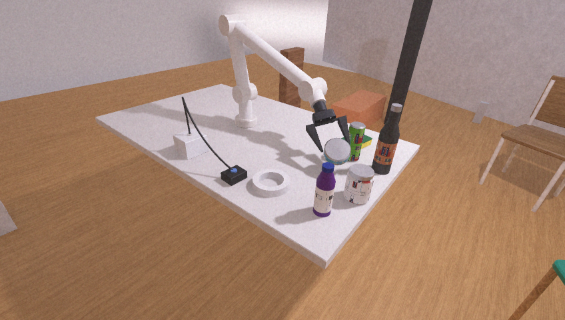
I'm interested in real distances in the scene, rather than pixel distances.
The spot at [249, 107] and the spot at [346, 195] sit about 588 mm from each other.
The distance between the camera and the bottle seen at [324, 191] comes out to 691 mm.
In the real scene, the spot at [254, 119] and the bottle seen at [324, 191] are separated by 604 mm, point to point.
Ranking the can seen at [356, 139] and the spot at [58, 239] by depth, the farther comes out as the spot at [58, 239].
